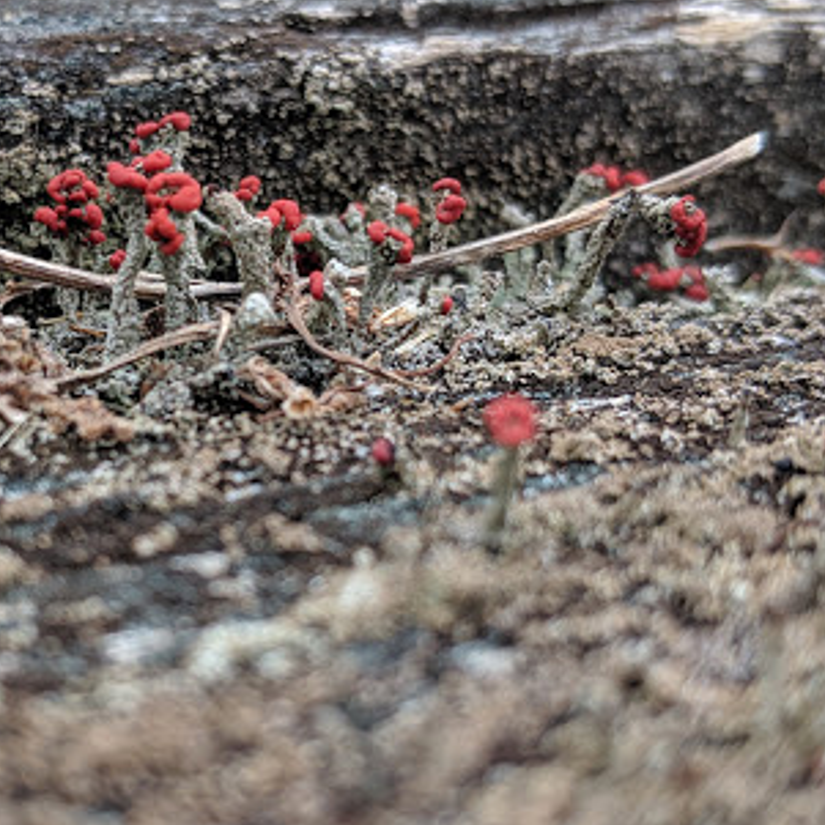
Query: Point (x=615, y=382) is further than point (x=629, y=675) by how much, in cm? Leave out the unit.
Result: 2.1
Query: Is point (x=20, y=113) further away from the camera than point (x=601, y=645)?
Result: Yes
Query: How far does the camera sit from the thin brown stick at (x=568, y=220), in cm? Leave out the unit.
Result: 9.4
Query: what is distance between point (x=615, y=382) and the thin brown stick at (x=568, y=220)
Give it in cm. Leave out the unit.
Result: 1.2
